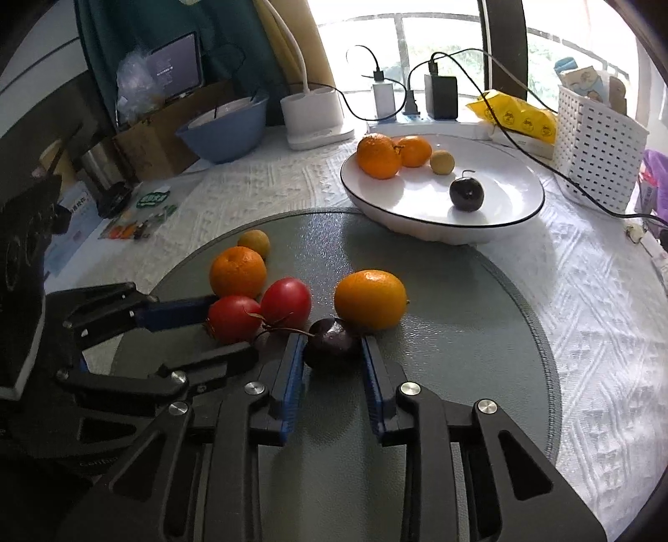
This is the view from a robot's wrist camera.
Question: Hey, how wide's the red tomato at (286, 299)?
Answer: Approximately 2.7 centimetres.

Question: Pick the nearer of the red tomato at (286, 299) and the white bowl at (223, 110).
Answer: I'd say the red tomato.

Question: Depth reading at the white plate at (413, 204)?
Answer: It's about 19.6 centimetres away.

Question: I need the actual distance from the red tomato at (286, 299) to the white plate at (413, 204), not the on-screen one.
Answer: 13.0 centimetres or so.

